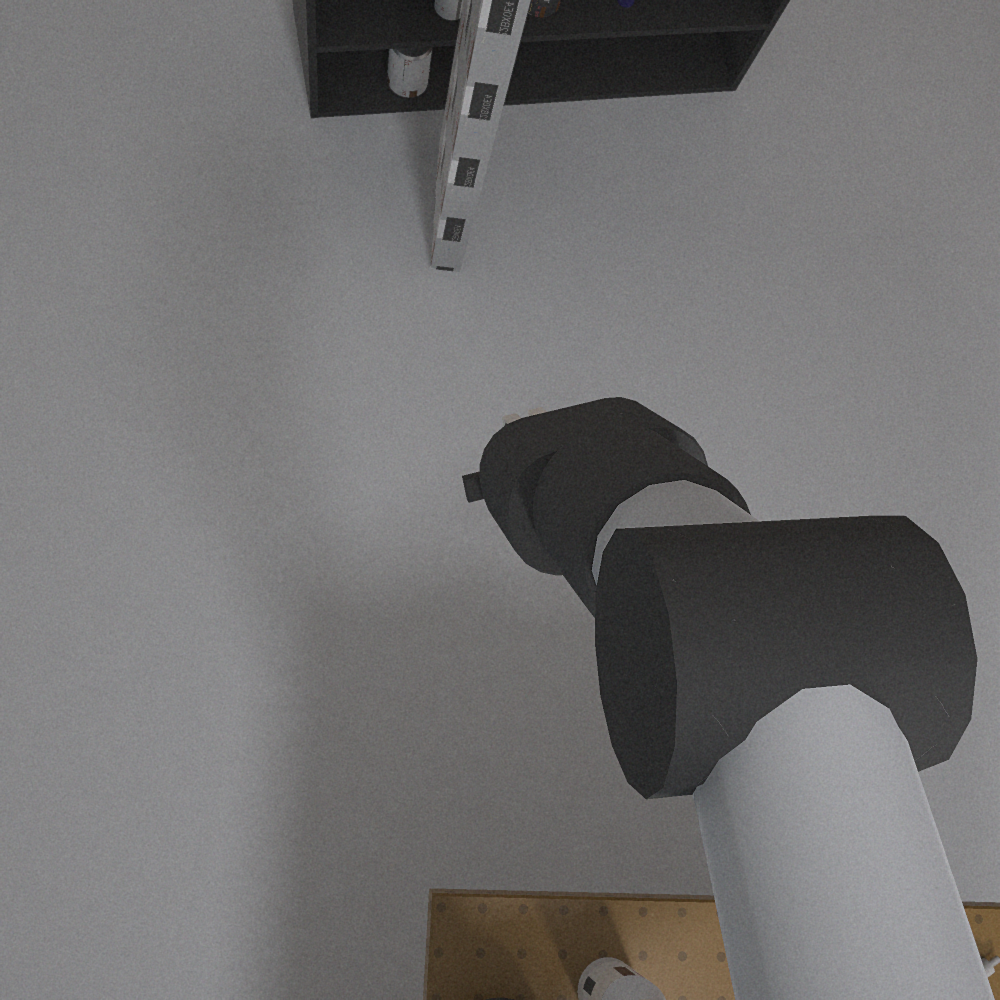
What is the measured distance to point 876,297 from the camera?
189.6 cm

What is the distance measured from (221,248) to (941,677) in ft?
5.43

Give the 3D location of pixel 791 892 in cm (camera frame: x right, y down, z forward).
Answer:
(6.2, 8.3, 21.2)

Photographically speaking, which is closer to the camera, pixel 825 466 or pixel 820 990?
pixel 820 990

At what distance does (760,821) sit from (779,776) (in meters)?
0.01

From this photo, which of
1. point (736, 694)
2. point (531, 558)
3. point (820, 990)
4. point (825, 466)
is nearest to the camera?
point (820, 990)

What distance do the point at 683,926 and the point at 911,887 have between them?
24.15 inches

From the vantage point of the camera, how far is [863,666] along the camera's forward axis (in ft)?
0.77

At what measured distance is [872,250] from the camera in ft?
6.30

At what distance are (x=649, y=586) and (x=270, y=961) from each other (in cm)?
142.8

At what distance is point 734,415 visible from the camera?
5.870ft

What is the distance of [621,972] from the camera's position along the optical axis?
0.70 meters

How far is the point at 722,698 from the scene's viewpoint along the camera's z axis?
9.00 inches

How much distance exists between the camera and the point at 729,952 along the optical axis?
22.6 cm

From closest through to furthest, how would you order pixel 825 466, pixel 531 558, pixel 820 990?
pixel 820 990
pixel 531 558
pixel 825 466

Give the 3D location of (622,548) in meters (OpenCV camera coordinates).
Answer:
(0.032, 0.013, 0.263)

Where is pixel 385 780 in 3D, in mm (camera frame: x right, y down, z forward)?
(-177, 433, 1544)

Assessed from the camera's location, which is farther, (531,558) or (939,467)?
(939,467)

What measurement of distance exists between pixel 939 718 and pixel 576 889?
1.42 meters

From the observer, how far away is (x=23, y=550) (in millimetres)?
1542

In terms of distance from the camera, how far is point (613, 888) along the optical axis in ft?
5.11

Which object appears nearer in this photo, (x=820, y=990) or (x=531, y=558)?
(x=820, y=990)

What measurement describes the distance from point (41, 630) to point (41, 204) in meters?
0.72
